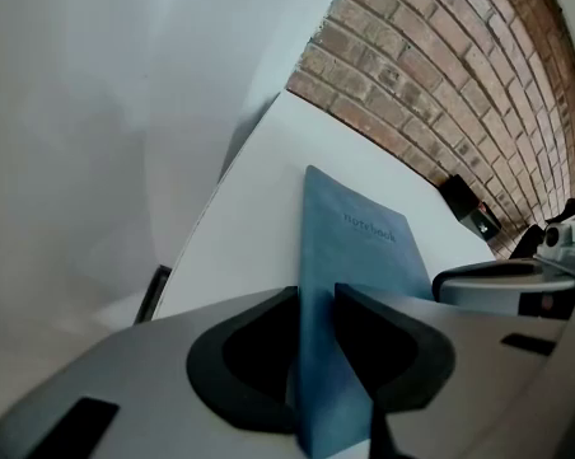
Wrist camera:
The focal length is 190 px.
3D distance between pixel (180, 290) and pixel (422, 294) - 177 millimetres
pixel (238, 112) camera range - 227 millimetres
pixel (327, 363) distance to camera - 104 millimetres
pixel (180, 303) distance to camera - 90 millimetres
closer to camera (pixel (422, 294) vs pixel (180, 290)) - pixel (180, 290)
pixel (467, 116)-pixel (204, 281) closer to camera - pixel (204, 281)
